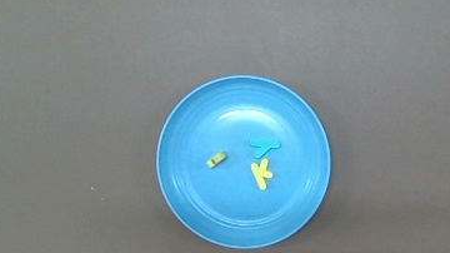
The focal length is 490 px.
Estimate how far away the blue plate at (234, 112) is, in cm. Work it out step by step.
Actual size ≈ 19.8 cm
Edges: (156, 161), (330, 161)
Size in the image = 330 - 156 = 174 px
Depth = focal length · actual size / size in the image = 490 · 19.8 / 174 = 55.8 cm
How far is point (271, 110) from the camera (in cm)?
55.7
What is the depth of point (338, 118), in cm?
56.3
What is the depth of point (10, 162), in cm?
58.2
